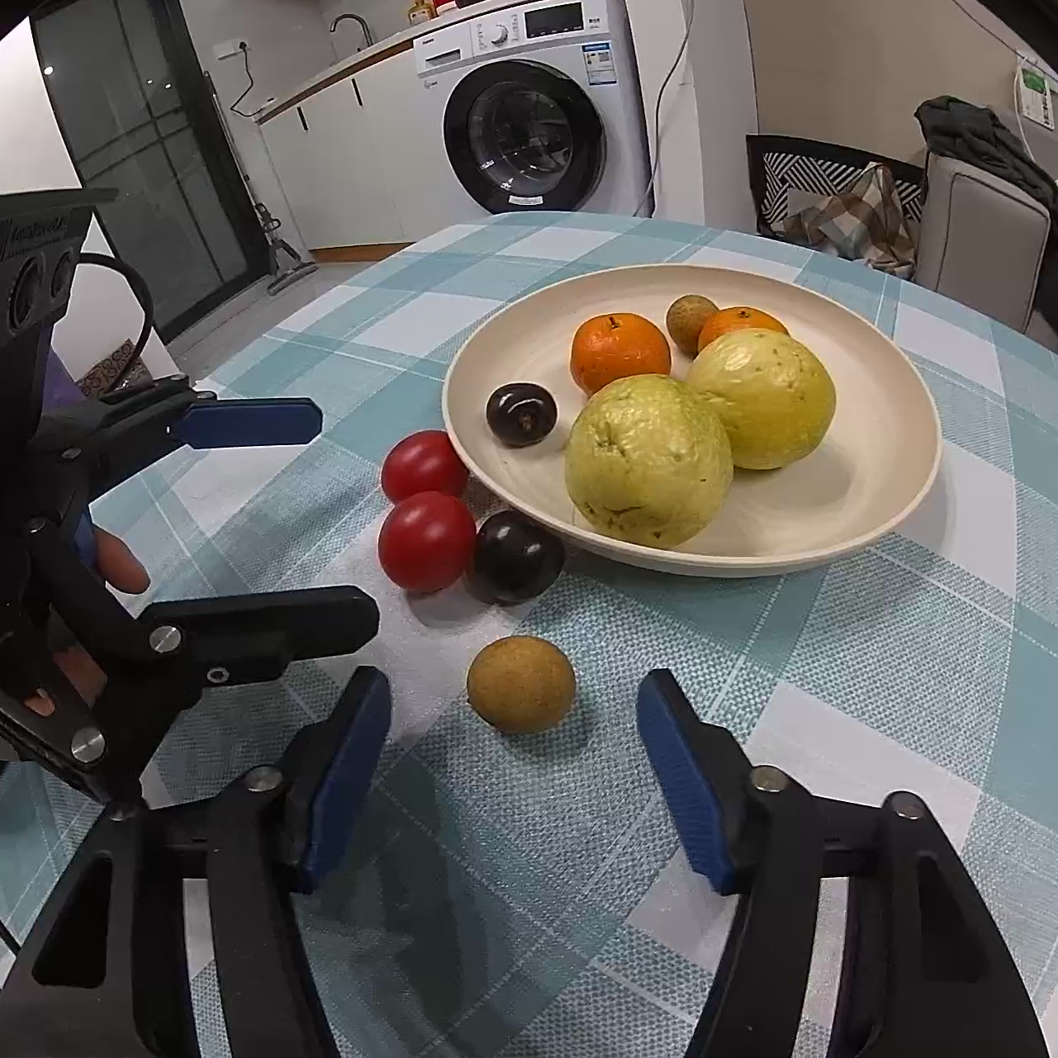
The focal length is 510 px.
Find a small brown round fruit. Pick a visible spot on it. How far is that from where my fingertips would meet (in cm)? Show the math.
Where the fingertips would meet: pixel (515, 695), depth: about 12.9 cm
Small brown round fruit: pixel (522, 683), depth: about 11.3 cm
Forward = object depth - fingertip depth = 11.3 - 12.9 = -1.6 cm
Right of the fingertips: about 0.1 cm
Down from the fingertips: about -0.7 cm
Total distance = sqrt(forward^2 + right^2 + down^2) = sqrt((-1.6)^2 + 0.1^2 + (-0.7)^2) = 1.7 cm
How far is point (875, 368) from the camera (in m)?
0.163
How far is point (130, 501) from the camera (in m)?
0.247
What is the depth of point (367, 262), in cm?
167.6
